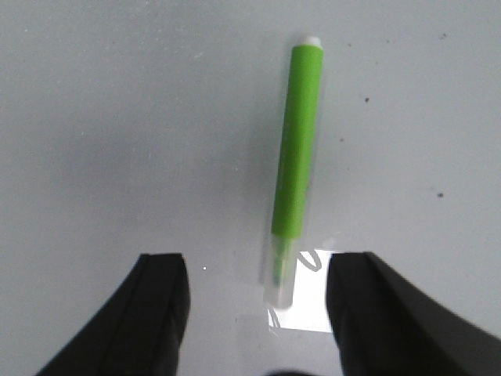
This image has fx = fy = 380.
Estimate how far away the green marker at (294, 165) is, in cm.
20.3
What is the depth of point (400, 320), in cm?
8.2
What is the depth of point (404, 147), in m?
0.206
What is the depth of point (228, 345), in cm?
21.1
